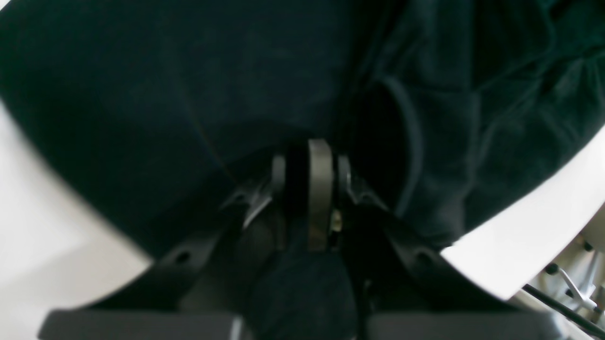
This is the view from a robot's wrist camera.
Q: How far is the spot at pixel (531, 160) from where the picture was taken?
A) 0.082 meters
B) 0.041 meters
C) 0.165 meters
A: C
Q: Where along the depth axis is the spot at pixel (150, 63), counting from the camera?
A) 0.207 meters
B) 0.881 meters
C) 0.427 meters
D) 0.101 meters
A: D
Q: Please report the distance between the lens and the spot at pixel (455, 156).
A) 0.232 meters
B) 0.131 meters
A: B
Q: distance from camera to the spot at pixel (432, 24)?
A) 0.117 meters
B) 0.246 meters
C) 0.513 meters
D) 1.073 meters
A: A
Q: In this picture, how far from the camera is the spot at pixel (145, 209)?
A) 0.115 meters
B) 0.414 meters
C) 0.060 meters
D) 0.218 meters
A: A
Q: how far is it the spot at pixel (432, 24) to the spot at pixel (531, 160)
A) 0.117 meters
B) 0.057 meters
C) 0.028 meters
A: A
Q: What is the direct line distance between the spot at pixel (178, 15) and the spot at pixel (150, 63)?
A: 0.022 meters
